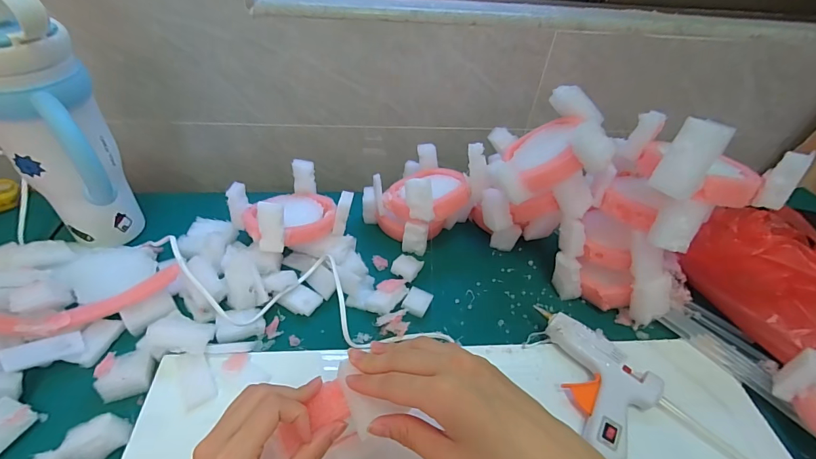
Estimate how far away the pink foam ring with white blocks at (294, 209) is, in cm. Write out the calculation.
Opposite edges: (233, 226), (353, 192)
Actual size ≈ 15.6 cm
Size in pixels = sqrt((353 - 233)^2 + (226 - 192)^2) = 125 px
Focal length ≈ 390 px
Distance from the camera = focal length * actual size / size in pixels = 390 * 15.6 / 125 = 48.7 cm
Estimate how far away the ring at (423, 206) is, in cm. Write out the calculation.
Opposite edges: (435, 147), (364, 222)
Actual size ≈ 14.3 cm
Size in pixels = sqrt((435 - 364)^2 + (222 - 147)^2) = 103 px
Distance from the camera = focal length * actual size / size in pixels = 390 * 14.3 / 103 = 54.1 cm
